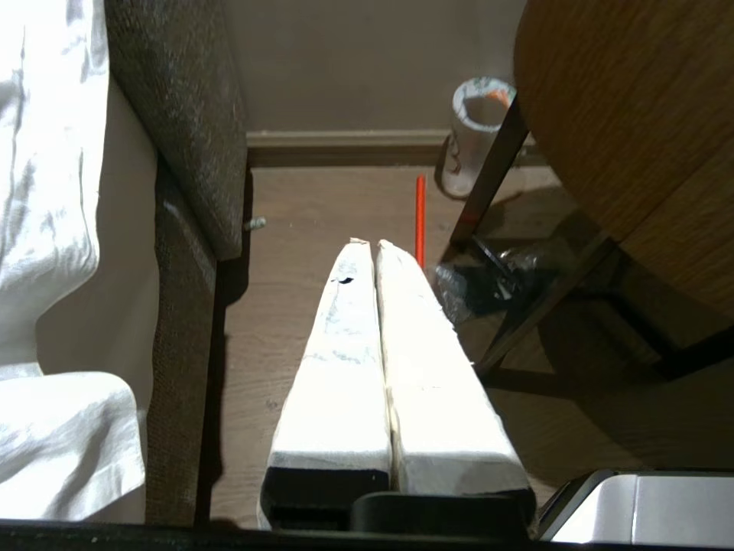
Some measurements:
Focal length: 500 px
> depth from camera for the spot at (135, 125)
Looks like 0.396 m.
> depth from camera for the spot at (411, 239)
Looks like 0.847 m.
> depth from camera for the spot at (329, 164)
Looks like 0.892 m.
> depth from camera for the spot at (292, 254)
Looks like 0.818 m.
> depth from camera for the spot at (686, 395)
Looks like 0.747 m.
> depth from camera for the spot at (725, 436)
Looks like 0.729 m.
